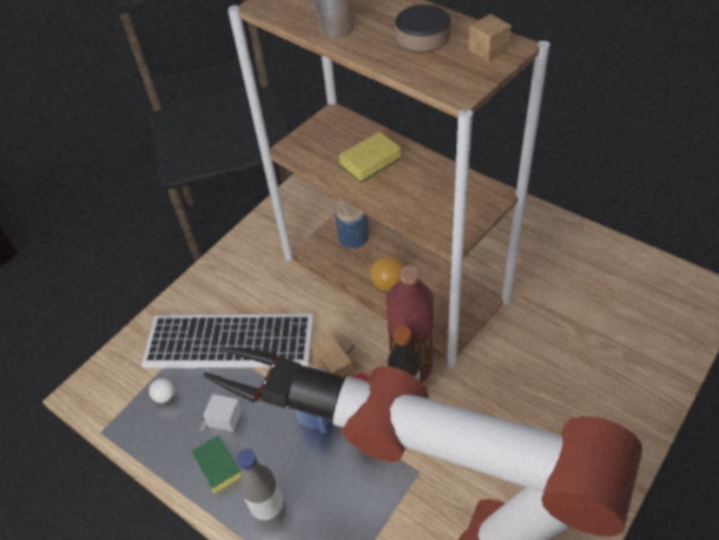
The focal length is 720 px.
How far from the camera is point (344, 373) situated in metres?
1.446

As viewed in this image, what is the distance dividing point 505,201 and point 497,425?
0.525 m

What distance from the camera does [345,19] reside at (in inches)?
43.67

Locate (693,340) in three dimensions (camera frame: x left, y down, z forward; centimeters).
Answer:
(-69.5, 14.6, 148.8)

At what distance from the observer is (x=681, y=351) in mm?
1472

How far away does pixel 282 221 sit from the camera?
160.0cm

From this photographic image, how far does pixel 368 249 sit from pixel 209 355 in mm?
443

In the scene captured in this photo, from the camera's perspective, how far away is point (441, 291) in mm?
1597

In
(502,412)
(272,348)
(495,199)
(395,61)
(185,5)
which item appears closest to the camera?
(395,61)

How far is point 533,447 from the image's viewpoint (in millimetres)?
873

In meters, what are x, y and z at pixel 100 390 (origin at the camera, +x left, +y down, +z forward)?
(0.544, 0.254, 1.510)

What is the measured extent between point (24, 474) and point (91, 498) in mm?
238

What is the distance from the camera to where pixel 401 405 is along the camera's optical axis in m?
1.012

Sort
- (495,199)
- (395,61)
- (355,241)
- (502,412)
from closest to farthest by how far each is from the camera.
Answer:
1. (395,61)
2. (495,199)
3. (502,412)
4. (355,241)

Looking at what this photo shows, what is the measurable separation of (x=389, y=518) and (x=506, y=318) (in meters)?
0.504

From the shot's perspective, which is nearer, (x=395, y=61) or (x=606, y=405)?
(x=395, y=61)

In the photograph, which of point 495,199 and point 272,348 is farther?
point 272,348

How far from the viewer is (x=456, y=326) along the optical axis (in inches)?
54.23

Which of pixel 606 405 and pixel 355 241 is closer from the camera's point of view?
pixel 606 405

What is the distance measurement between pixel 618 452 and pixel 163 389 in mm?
935

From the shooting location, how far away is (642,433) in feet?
4.480

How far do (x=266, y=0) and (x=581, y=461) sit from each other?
0.888m

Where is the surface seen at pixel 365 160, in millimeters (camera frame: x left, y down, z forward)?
(-12, -209, 1372)
